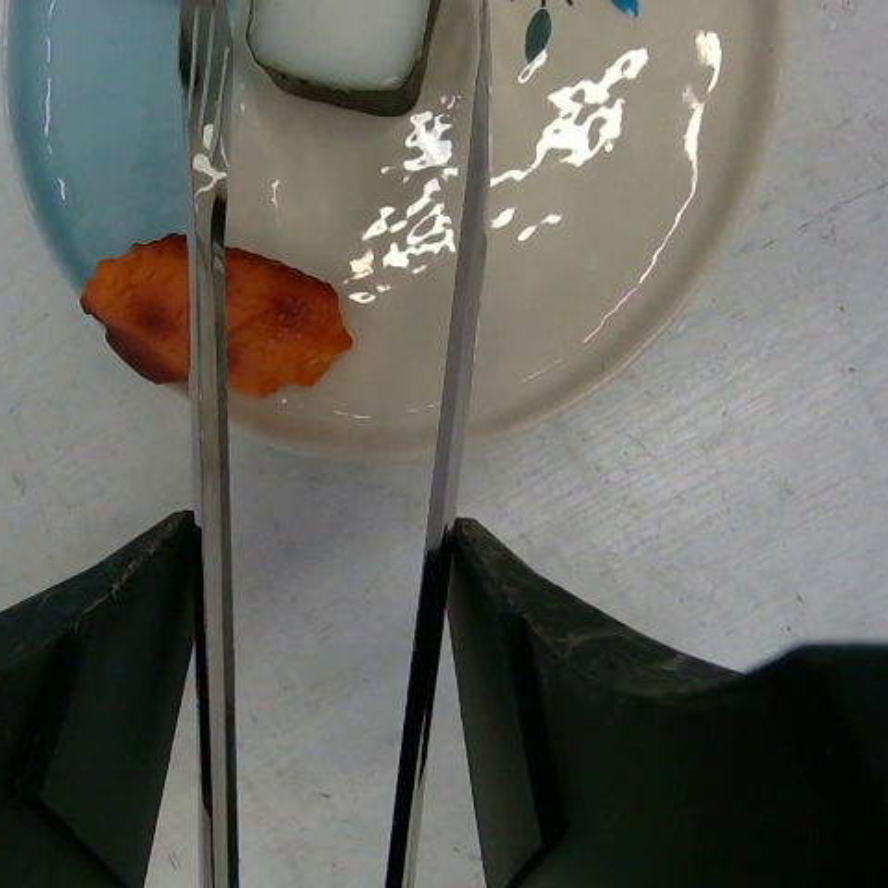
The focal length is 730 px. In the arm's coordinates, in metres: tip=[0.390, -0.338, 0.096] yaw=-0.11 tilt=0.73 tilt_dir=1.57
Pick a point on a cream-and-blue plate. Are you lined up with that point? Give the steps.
Cream-and-blue plate: pixel (604, 222)
Where the gripper would land, going straight down: (360, 464)
Offset right in the picture ≈ 0.069 m
Offset up in the picture ≈ 0.071 m
Picture right, in the arm's axes = (cos(yaw), sin(yaw)) = (cos(-0.11), sin(-0.11)) = (0.994, -0.110)
Picture up, in the arm's axes = (-sin(yaw), cos(yaw)) = (0.110, 0.994)
Move = offset right × picture right + offset up × picture up = 0.069 × (0.994, -0.110) + 0.071 × (0.110, 0.994) = (0.076, 0.063) m
New position = tip + move = (0.390, -0.338) + (0.076, 0.063) = (0.466, -0.275) m
Distance to move = √(0.076² + 0.063²) = 0.099 m
Lined up (within 0.02 m)? 0.099 ≥ 0.02, so no
